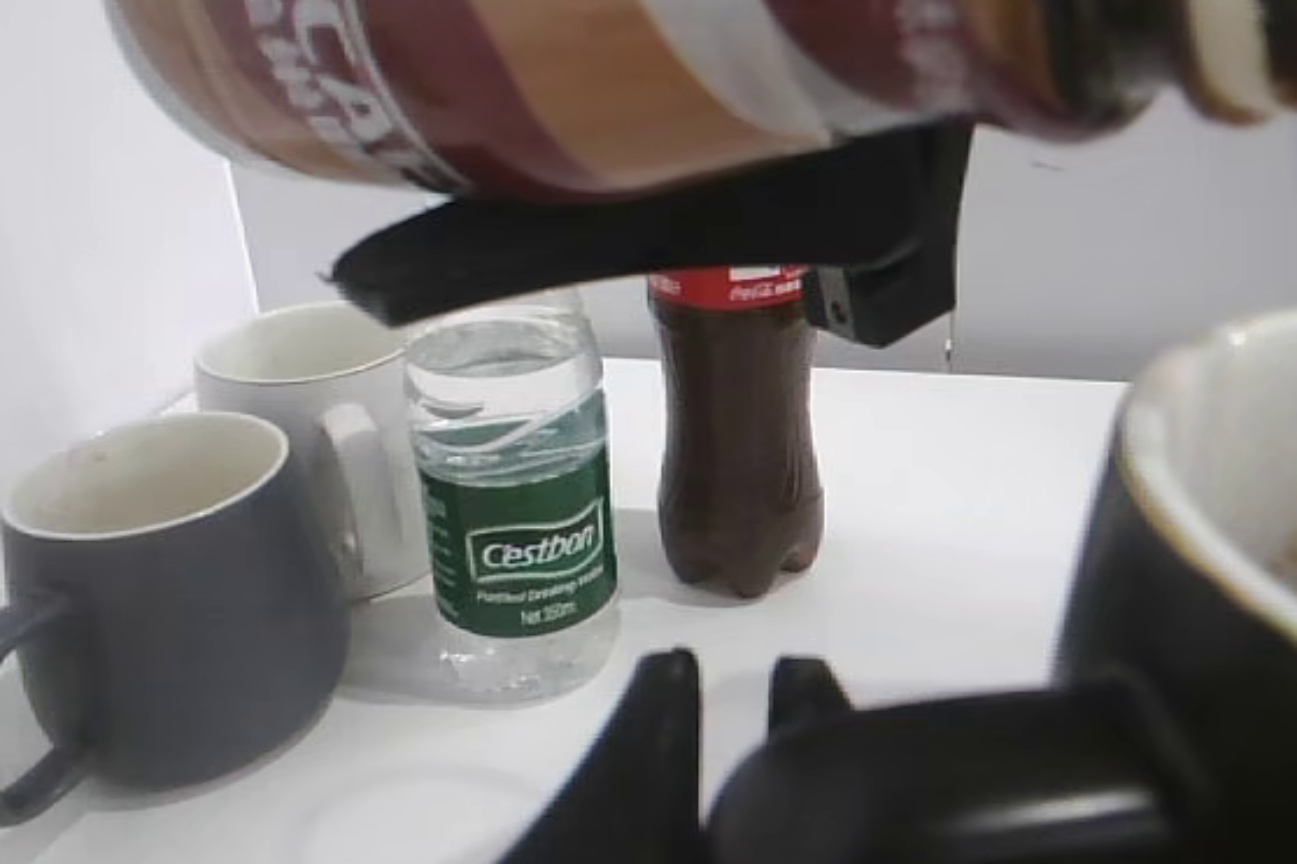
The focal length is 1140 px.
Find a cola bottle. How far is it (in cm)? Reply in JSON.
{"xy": [736, 434], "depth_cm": 39.6}
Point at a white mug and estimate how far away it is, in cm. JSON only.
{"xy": [310, 425], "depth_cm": 38.7}
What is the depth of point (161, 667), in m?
0.32
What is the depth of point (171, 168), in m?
0.60
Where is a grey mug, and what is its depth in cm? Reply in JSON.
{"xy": [147, 608], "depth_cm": 30.9}
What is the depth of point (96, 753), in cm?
32.5
